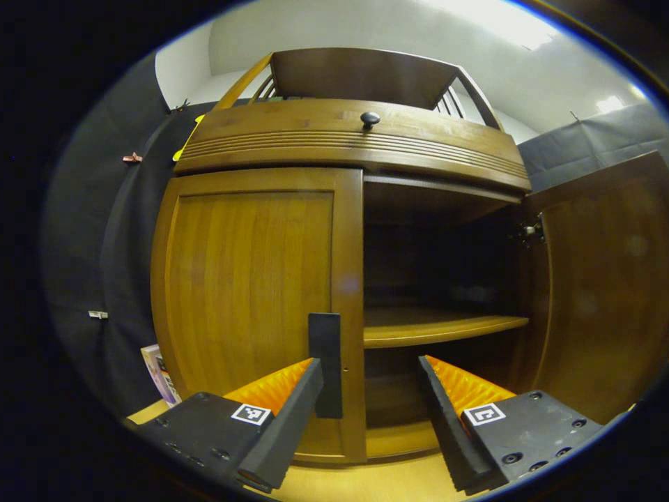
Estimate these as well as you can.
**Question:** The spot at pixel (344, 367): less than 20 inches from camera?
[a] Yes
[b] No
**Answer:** a

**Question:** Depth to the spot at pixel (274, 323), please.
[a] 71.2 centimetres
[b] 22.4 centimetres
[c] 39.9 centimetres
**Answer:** b

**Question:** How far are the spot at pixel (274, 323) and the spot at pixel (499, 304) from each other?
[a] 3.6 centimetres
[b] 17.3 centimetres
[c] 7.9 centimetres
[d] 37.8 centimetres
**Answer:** d

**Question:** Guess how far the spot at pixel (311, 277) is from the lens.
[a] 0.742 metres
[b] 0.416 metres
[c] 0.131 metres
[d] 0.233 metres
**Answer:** d

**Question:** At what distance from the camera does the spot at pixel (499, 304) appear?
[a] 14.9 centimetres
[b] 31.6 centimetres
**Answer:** b

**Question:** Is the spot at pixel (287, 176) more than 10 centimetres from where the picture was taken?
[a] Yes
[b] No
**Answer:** a

